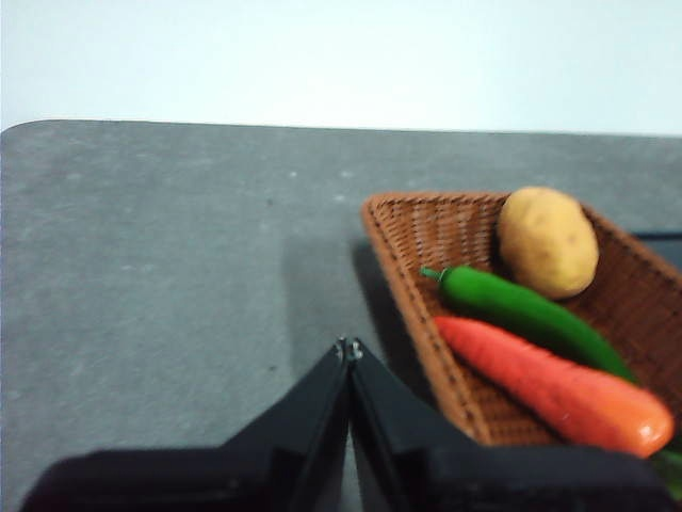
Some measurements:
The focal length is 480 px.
**At which pixel can you see the carrot, and how far away, in inches? (Use "missing" if it's out of view.)**
column 554, row 388, 9.8in

**Give a pixel on the yellow-orange potato, and its distance along the optical axis in inches. (Use "missing" if it's out of view.)**
column 548, row 242, 13.5in

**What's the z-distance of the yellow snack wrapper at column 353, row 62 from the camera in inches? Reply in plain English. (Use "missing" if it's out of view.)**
missing

**How much further from the lens than point column 347, row 214 is point column 53, row 20 in inches? Reply in plain English.**
It's 4.4in farther away.

**Which is nearer to us in this shot, point column 448, row 212 or point column 38, row 77? Reply in plain English.**
It looks like point column 448, row 212 is nearer.

**Point to a green pepper, then give the depth in inches. (Use "missing" if it's out of view.)**
column 523, row 316, 12.2in

